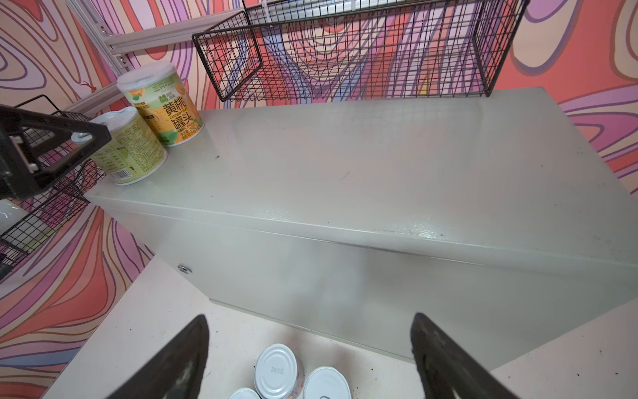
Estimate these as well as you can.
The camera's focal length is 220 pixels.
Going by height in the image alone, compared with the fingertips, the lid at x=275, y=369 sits lower.
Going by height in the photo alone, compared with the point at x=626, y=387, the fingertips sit higher.
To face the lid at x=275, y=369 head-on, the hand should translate 4.7 cm to the left and 32.1 cm down.
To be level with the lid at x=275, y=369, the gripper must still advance 15.3 cm.
